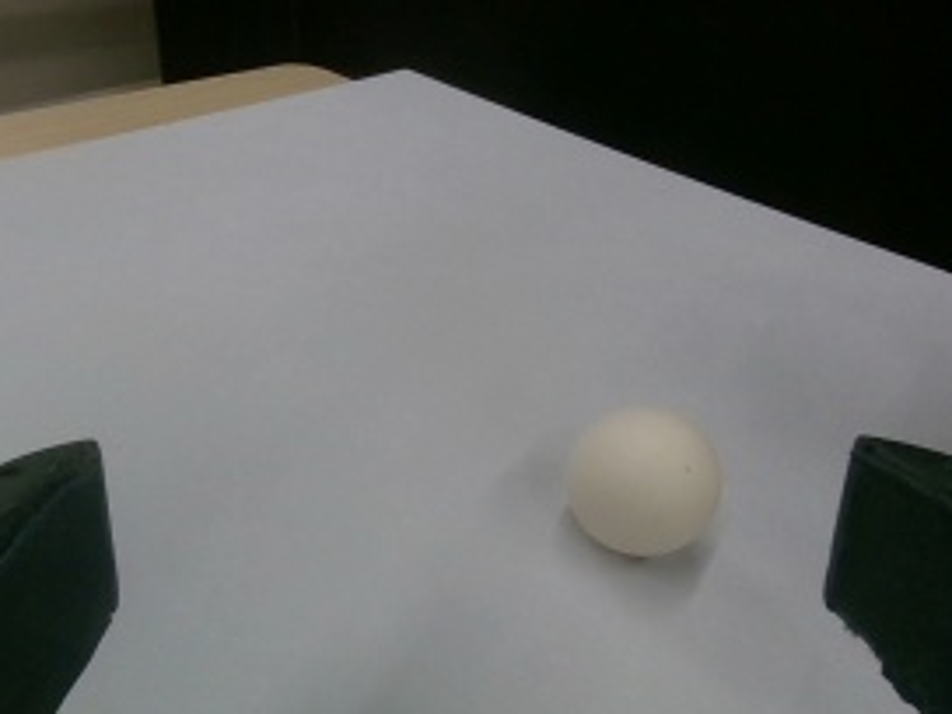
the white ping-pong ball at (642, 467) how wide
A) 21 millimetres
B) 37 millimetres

B

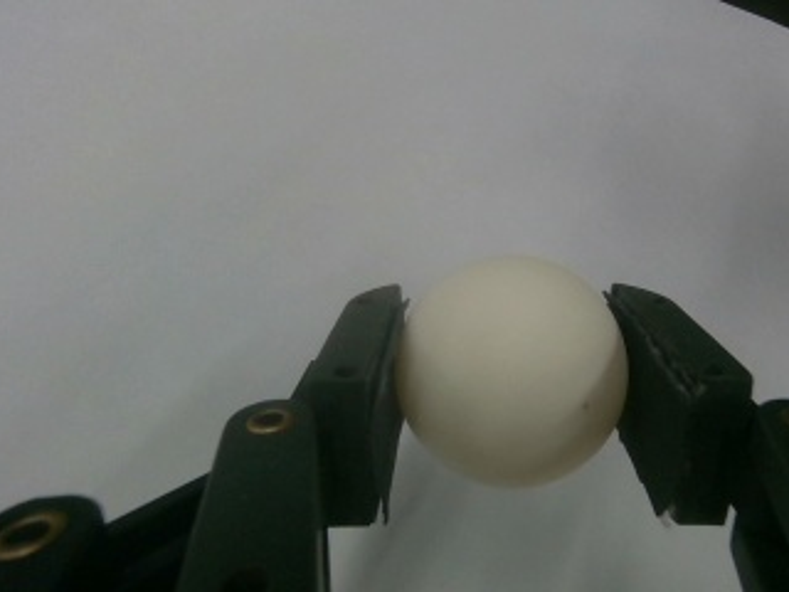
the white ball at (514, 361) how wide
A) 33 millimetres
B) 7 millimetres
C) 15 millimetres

A

